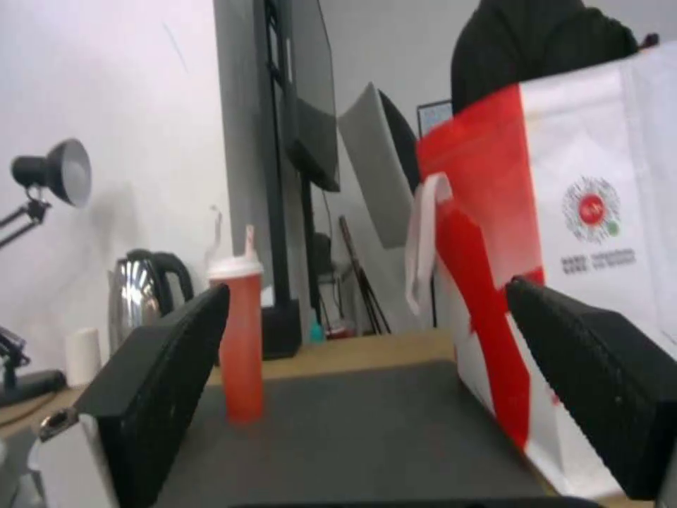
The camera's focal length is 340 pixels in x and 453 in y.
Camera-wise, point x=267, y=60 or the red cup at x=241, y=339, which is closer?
the red cup at x=241, y=339
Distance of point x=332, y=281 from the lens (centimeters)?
209.8 cm
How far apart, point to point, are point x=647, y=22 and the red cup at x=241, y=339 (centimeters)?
367.0 cm
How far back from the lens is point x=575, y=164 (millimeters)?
309 mm
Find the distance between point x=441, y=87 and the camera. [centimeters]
308.8 cm
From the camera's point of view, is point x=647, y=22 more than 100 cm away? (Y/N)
Y
